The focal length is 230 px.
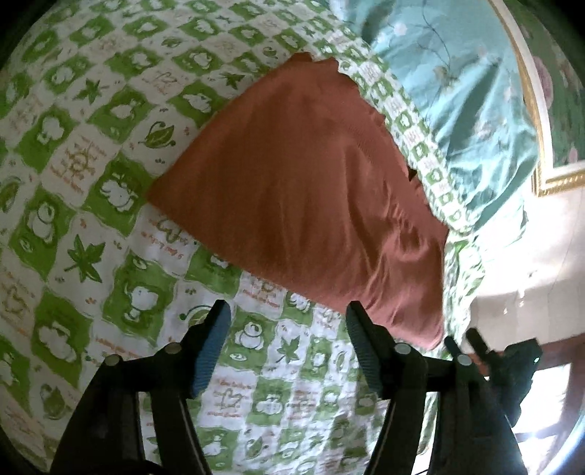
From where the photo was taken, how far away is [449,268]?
51.5cm

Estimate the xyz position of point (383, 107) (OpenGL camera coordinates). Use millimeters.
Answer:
(168, 242, -317)

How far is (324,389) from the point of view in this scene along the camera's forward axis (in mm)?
197

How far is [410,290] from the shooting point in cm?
29.3

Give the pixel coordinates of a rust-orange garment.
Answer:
[307,205]

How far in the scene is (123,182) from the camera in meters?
0.110

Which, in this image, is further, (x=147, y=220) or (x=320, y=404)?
(x=320, y=404)

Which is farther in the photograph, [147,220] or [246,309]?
[246,309]

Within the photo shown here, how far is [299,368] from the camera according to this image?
0.180 meters

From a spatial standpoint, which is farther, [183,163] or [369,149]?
[369,149]

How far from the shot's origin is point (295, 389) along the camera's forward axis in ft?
0.569

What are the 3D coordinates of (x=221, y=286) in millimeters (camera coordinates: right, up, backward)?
(-45, -28, -148)

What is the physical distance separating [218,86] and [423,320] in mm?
413

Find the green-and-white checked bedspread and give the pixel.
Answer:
(91, 175)

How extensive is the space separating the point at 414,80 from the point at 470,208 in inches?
16.02

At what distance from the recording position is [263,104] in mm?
169

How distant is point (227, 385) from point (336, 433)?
16.9 centimetres

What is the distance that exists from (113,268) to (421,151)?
531 mm

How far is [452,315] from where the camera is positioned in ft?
1.726
